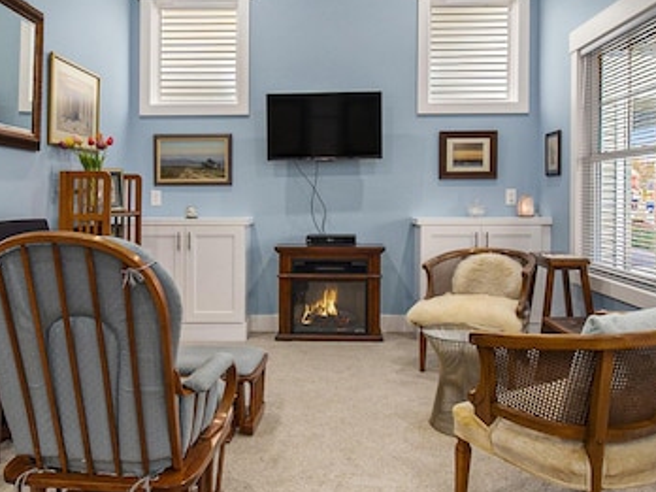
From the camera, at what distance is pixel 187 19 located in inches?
199

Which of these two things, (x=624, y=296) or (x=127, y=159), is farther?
(x=127, y=159)

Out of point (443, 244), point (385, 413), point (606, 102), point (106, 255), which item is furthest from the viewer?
point (443, 244)

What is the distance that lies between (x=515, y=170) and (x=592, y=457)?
3.63 m

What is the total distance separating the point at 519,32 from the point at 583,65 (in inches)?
38.7

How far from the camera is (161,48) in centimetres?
508

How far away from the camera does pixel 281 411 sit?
3.16 meters

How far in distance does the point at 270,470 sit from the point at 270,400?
2.84 feet

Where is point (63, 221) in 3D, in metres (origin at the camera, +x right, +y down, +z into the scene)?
(-1.59, -0.15, 3.40)

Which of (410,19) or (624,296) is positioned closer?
(624,296)

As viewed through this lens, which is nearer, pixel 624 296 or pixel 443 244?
pixel 624 296

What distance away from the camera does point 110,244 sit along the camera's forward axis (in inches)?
55.3

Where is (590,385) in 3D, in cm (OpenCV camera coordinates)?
(76, 40, 169)

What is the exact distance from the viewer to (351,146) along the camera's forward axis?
4.82 metres

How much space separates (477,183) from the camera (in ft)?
16.4

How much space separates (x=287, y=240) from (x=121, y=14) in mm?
2415

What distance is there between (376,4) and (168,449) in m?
4.32

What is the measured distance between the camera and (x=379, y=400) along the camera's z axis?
3.34 meters

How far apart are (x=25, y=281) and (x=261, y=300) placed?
11.8ft

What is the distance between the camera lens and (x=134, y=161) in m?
5.03

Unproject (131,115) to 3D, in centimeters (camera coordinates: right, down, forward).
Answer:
(-176, -117, 500)

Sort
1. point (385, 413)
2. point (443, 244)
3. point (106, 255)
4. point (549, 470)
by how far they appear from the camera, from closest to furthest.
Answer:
1. point (106, 255)
2. point (549, 470)
3. point (385, 413)
4. point (443, 244)

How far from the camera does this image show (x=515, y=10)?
16.1 feet
